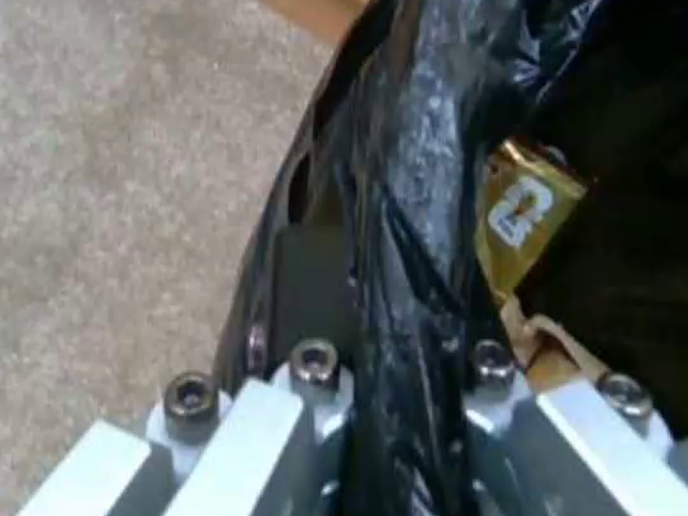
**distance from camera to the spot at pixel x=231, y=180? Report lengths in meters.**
0.479 meters

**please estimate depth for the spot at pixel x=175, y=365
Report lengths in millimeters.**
400 millimeters

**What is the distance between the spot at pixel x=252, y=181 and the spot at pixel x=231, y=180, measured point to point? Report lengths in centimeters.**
1.7 centimeters

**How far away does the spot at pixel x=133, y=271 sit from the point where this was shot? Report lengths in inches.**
16.5 inches

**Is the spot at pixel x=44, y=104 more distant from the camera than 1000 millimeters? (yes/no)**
No

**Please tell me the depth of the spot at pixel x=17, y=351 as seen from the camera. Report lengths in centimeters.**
37.1 centimeters

